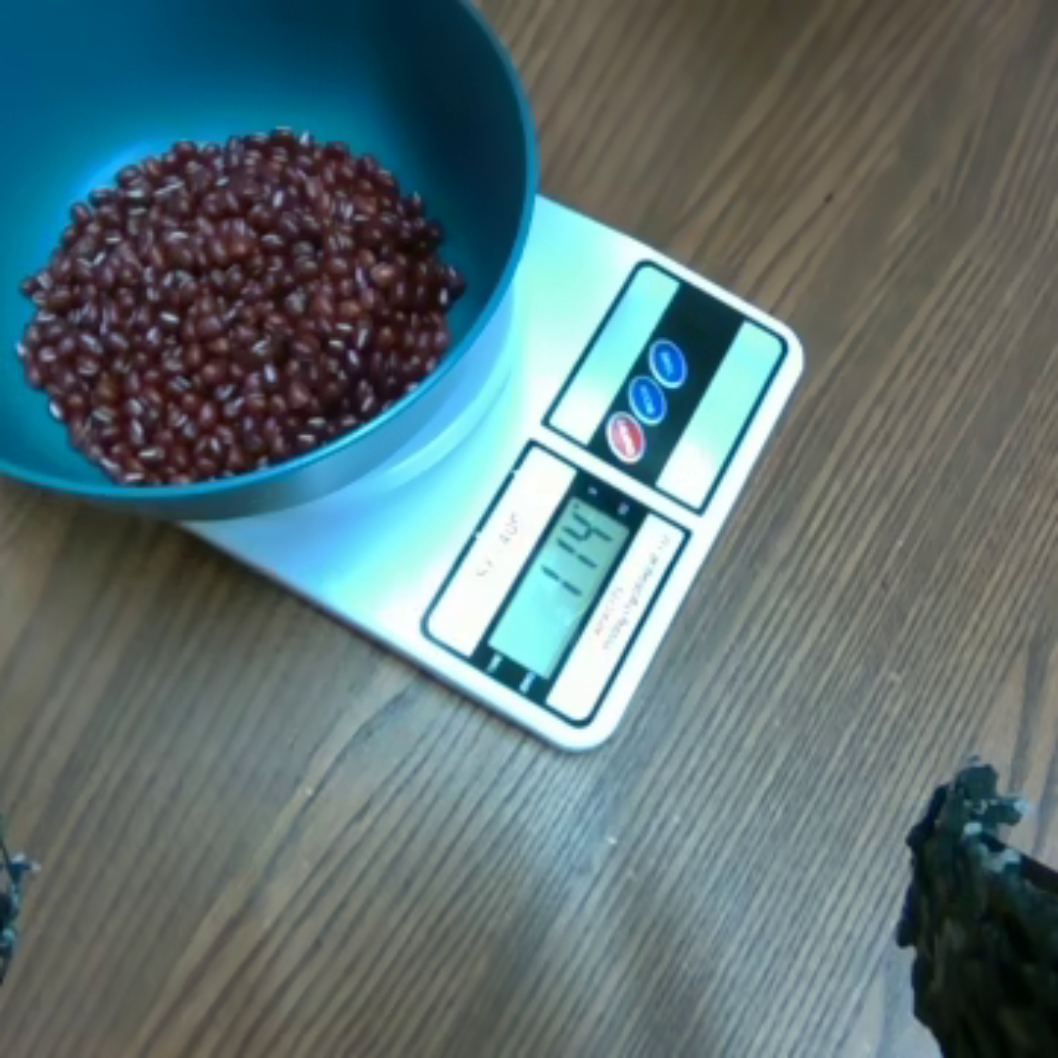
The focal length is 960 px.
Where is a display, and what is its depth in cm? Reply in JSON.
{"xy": [586, 542], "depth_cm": 28.0}
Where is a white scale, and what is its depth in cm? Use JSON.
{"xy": [506, 553], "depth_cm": 27.7}
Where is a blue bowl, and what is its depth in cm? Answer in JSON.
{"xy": [30, 92], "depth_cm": 26.5}
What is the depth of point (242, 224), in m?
0.27
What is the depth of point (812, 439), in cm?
30.9
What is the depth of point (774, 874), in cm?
26.8
